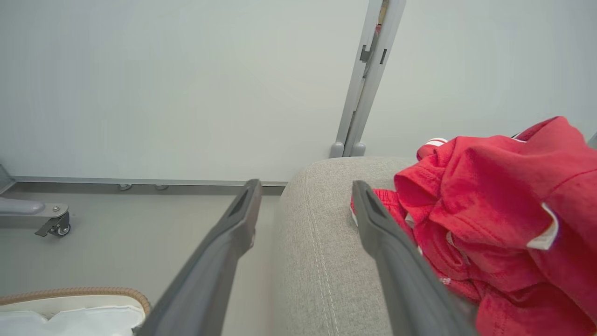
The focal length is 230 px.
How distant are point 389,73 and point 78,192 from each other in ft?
3.238

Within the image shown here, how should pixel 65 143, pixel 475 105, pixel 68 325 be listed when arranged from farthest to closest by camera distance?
pixel 475 105, pixel 65 143, pixel 68 325

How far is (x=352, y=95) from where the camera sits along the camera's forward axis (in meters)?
0.610

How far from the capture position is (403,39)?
0.540 m

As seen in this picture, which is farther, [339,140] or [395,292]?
[339,140]

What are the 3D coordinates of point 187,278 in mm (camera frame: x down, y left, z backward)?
(30, 30, -61)

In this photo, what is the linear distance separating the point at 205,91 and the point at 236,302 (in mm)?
494

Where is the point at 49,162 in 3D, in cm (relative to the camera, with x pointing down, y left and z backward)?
(-1.2, 68.7, -60.1)

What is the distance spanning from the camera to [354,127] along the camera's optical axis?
2.176 ft

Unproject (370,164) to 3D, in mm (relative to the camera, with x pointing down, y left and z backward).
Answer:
(-3, -121, -382)

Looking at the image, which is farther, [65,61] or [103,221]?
[103,221]

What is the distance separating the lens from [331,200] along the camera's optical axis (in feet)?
1.036

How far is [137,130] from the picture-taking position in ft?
1.921

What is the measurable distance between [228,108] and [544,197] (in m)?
0.583

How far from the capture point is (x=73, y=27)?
1.443 ft

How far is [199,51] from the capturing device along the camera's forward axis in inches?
19.76

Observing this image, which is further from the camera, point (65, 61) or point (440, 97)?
point (440, 97)

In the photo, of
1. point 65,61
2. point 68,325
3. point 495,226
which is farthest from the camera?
point 65,61

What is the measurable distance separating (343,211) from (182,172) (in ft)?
1.823

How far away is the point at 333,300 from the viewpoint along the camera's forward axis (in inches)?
8.60

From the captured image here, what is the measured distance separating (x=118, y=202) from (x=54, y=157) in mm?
198

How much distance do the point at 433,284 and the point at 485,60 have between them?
0.766m

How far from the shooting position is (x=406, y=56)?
0.563 metres
